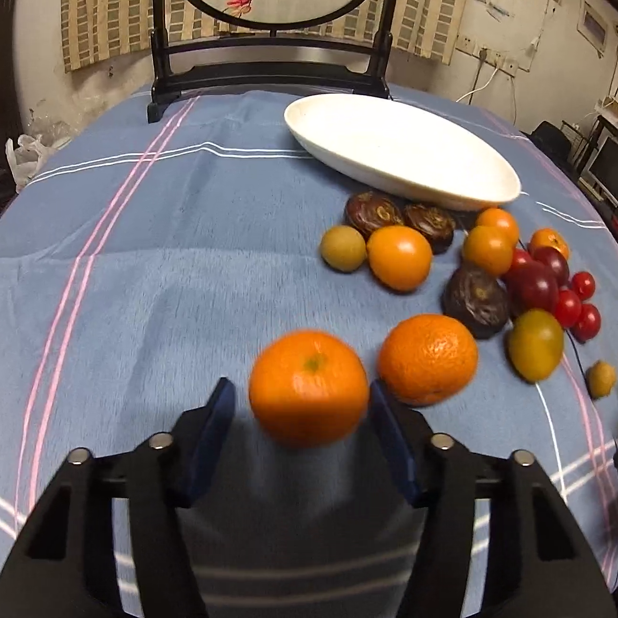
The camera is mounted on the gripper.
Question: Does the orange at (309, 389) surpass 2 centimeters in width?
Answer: Yes.

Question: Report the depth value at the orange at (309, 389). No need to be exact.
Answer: 9 centimeters.

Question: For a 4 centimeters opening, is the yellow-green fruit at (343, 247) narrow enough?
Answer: Yes.

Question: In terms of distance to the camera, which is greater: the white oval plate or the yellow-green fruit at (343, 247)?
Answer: The white oval plate.

